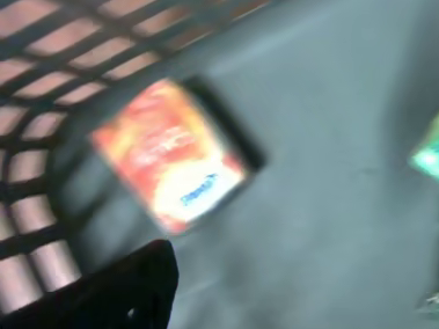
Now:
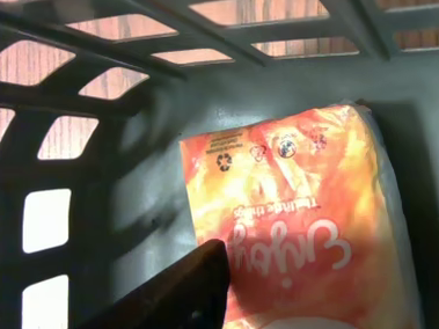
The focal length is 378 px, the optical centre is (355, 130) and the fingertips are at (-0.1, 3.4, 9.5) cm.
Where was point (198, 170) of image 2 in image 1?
[105, 138]
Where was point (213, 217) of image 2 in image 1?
[121, 153]
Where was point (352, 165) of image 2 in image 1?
[174, 101]
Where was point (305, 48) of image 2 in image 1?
[133, 65]
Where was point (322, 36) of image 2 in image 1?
[137, 55]
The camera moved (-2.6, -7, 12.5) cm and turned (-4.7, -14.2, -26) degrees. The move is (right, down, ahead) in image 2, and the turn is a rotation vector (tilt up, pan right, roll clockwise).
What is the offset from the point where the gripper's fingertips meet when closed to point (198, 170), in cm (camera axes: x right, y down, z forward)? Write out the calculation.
In image 1: (105, 138)
Lens distortion: small
With the camera's turn undone = (105, 138) rotated by (4.7, 14.2, 26) degrees = (243, 29)
Parallax in y = 29 - 170 = -141 px
Pixels from centre = 29 - 130 = -101 px
Depth = (focal length * move down - pixels from centre * move ahead) / parallax = (378 * (-7) - (-101) * 12.5) / (-141) = (-2646 - (-1262.5)) / (-141) = -1383.5 / (-141) = 9.8 cm
Right of the camera = (x - centre x) * depth / focal length = (198 - 355) * 9.8 / 378 = -4.1 cm
Down from the camera = (y - centre y) * depth / focal length = (170 - 130) * 9.8 / 378 = 1.0 cm
Offset = (right, down, depth) - fingertips = (-4.1, 1.0, 9.8) - (-0.1, 3.4, 9.5) = (-4.0, -2.4, 0.3) cm
If I closed now, would that point be between the fingertips? no
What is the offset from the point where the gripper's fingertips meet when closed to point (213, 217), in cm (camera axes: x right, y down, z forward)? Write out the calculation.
In image 1: (121, 153)
Lens distortion: small
With the camera's turn undone = (121, 153) rotated by (4.7, 14.2, 26) degrees = (250, 47)
Parallax in y = 47 - 217 = -170 px
Pixels from centre = 47 - 130 = -83 px
Depth = (focal length * move down - pixels from centre * move ahead) / parallax = (378 * (-7) - (-83) * 12.5) / (-170) = (-2646 - (-1037.5)) / (-170) = -1608.5 / (-170) = 9.5 cm
Right of the camera = (x - centre x) * depth / focal length = (213 - 355) * 9.5 / 378 = -3.6 cm
Down from the camera = (y - centre y) * depth / focal length = (217 - 130) * 9.5 / 378 = 2.2 cm
Offset = (right, down, depth) - fingertips = (-3.6, 2.2, 9.5) - (-0.1, 3.4, 9.5) = (-3.5, -1.2, 0.0) cm
If I closed now, would that point be between the fingertips? maybe
